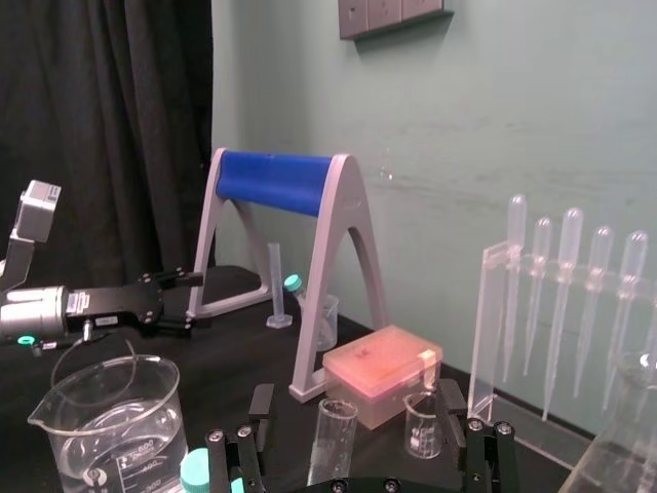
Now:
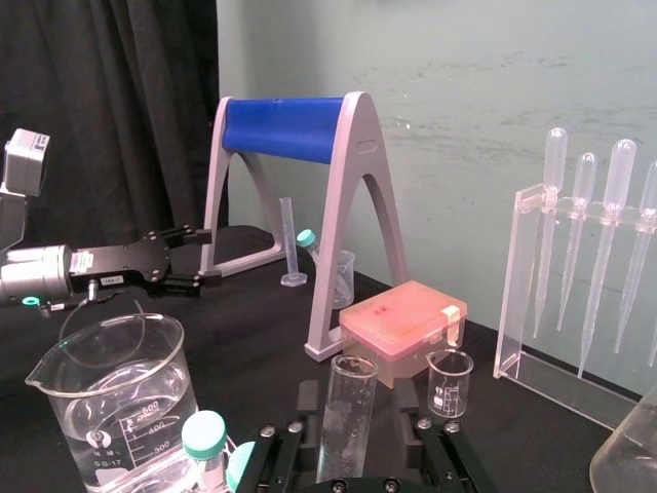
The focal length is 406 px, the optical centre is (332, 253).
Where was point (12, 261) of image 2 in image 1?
[12, 301]
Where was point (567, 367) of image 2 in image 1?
[533, 409]
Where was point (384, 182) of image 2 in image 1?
[367, 234]
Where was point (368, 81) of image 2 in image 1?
[353, 134]
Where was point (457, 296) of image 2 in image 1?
[433, 340]
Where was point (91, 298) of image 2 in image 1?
[86, 338]
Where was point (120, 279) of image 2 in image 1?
[114, 320]
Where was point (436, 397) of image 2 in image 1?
[413, 439]
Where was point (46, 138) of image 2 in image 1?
[58, 189]
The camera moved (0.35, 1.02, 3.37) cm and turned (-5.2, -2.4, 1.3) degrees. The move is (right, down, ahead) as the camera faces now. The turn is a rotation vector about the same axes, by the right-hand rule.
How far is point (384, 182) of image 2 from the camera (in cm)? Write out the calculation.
Match in image 1: (367, 234)
Lens distortion: small
With the camera's turn undone = (367, 234) rotated by (5.2, 2.4, -1.3) degrees = (384, 196)
Parallax in y = 196 - 182 = 14 px
Pixels from centre = 196 - 253 = -57 px
Depth = (focal length × move down - pixels from centre × move ahead) / parallax = (406 × 1.02 - (-57) × 3.37) / 14 = (414.12 - (-192.09)) / 14 = 606.21 / 14 = 43.3 cm
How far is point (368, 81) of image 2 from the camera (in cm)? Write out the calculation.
Match in image 1: (353, 134)
Lens distortion: small
With the camera's turn undone = (353, 134) rotated by (5.2, 2.4, -1.3) degrees = (368, 92)
Parallax in y = 92 - 81 = 11 px
Pixels from centre = 92 - 253 = -161 px
Depth = (focal length × move down - pixels from centre × move ahead) / parallax = (406 × 1.02 - (-161) × 3.37) / 11 = (414.12 - (-542.57)) / 11 = 956.69 / 11 = 87.0 cm
